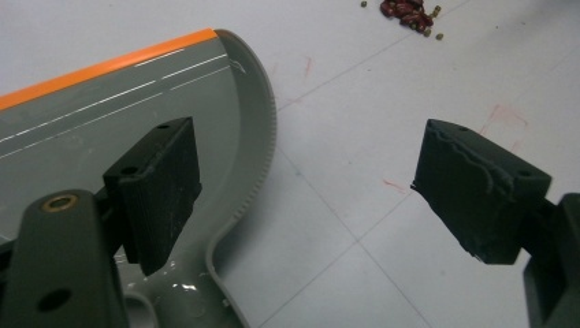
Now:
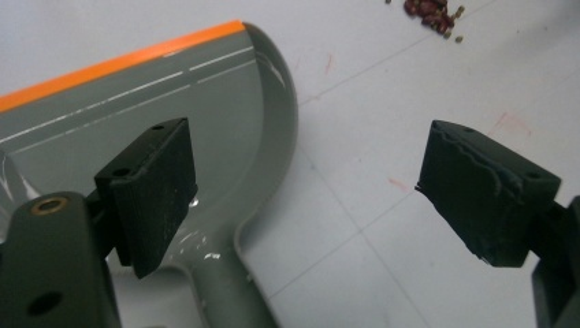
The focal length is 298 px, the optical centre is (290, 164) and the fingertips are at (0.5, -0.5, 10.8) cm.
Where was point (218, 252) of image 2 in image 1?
[189, 277]
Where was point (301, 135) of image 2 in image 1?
[283, 140]
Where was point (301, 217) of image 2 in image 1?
[289, 230]
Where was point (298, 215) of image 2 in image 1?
[285, 228]
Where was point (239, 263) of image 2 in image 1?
[215, 287]
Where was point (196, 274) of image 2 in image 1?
[161, 305]
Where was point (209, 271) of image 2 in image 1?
[178, 299]
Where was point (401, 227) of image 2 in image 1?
[403, 233]
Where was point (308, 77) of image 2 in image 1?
[287, 80]
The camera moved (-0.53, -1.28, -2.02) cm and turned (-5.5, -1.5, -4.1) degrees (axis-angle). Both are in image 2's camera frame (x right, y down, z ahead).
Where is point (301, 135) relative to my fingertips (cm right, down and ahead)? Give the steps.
Same point in image 1: (283, 140)
Lens distortion: small
Corrected for the turn = (283, 140) rotated by (5.5, 1.5, 4.1) degrees = (294, 111)
Shift in y = 111 - 135 = -24 px
Pixels from centre = 111 - 164 = -53 px
Depth = (focal length * move down - pixels from centre * move ahead) / shift = (298 * (-1.28) - (-53) * (-2.02)) / (-24) = (-381.44 - 107.06) / (-24) = -488.5 / (-24) = 20.4 cm
Right of the camera = (x - centre x) * depth / focal length = (301 - 290) * 20.4 / 298 = 0.8 cm
Down from the camera = (y - centre y) * depth / focal length = (135 - 164) * 20.4 / 298 = -2.0 cm
From the fingertips = (right, down, depth) - fingertips = (0.8, -2.0, 20.4) - (0.5, -0.5, 10.8) = (0.3, -1.5, 9.6) cm
If I closed now, would that point be between the fingertips? no
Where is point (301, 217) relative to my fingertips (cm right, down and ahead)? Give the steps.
Same point in image 1: (289, 230)
Lens distortion: small
Corrected for the turn = (289, 230) rotated by (5.5, 1.5, 4.1) degrees = (293, 201)
Shift in y = 201 - 217 = -16 px
Pixels from centre = 201 - 164 = 37 px
Depth = (focal length * move down - pixels from centre * move ahead) / shift = (298 * (-1.28) - 37 * (-2.02)) / (-16) = (-381.44 - (-74.74)) / (-16) = -306.7 / (-16) = 19.2 cm
Right of the camera = (x - centre x) * depth / focal length = (301 - 290) * 19.2 / 298 = 0.7 cm
Down from the camera = (y - centre y) * depth / focal length = (217 - 164) * 19.2 / 298 = 3.4 cm
From the fingertips = (right, down, depth) - fingertips = (0.7, 3.4, 19.2) - (0.5, -0.5, 10.8) = (0.2, 3.9, 8.4) cm
If I closed now, would that point be between the fingertips? no
